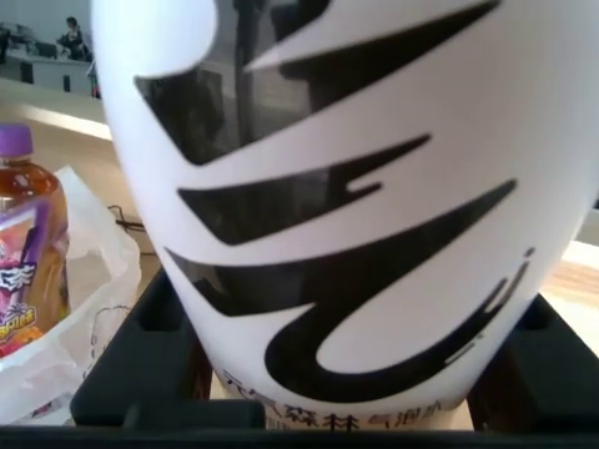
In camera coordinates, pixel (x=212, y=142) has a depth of 4.8 cm.
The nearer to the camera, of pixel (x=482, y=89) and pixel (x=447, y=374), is pixel (x=482, y=89).
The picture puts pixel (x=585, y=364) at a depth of 7.3 cm.
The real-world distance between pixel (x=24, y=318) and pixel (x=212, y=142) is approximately 33.0 cm.
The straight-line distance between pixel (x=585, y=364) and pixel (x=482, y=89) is 5.9 cm.
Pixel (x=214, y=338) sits 7.3 cm from the camera.
